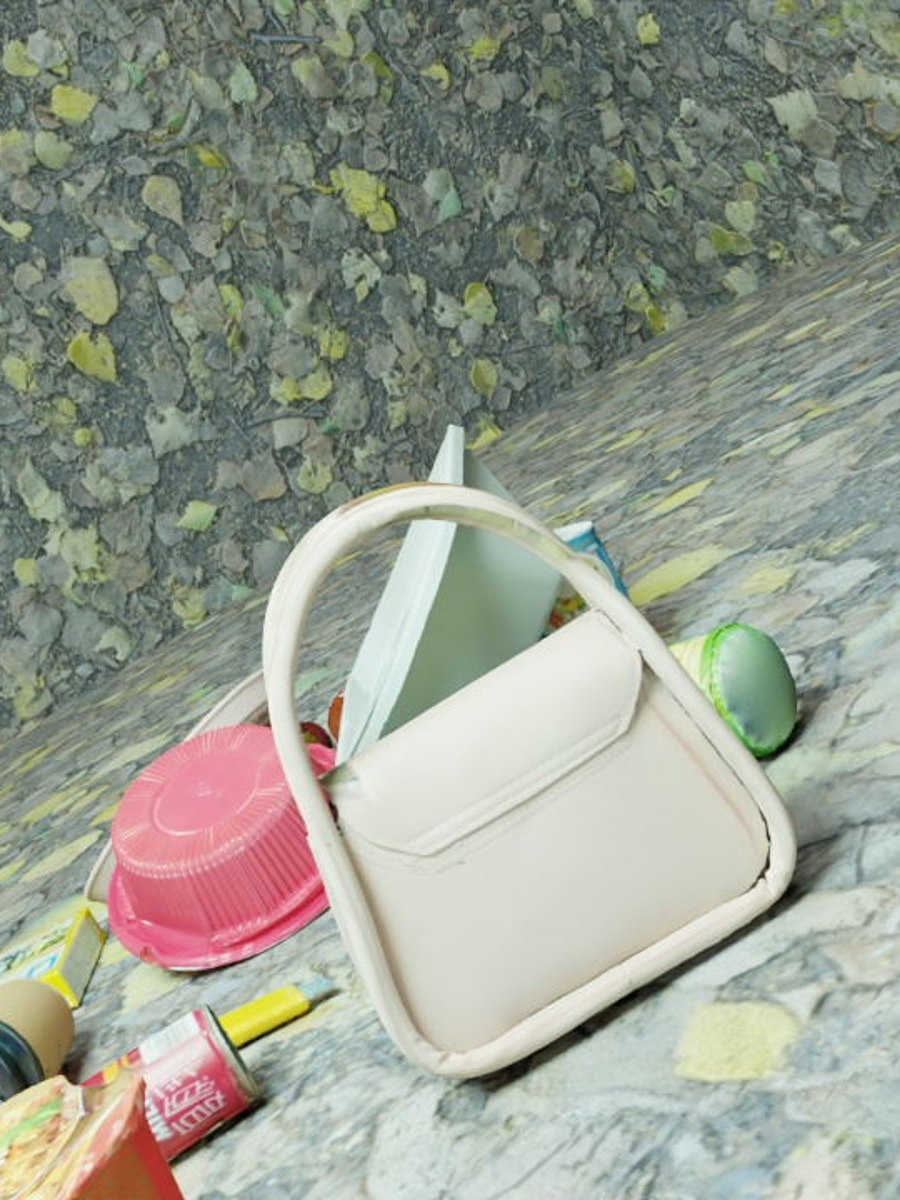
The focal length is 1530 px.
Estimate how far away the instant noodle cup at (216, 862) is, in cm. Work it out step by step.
Opposite edges: (166, 750), (238, 962)
Physical size ~ 14.7 cm
Size in pixels = sqrt((238 - 166)**2 + (962 - 750)**2) = 224 px
Depth = focal length * physical size / size in pixels = 1530 * 14.7 / 224 = 100.4 cm
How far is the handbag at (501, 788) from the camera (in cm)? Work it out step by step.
Opposite edges: (347, 503), (636, 991)
Physical size ~ 23.9 cm
Size in pixels = sqrt((636 - 347)**2 + (991 - 503)**2) = 567 px
Depth = focal length * physical size / size in pixels = 1530 * 23.9 / 567 = 64.5 cm
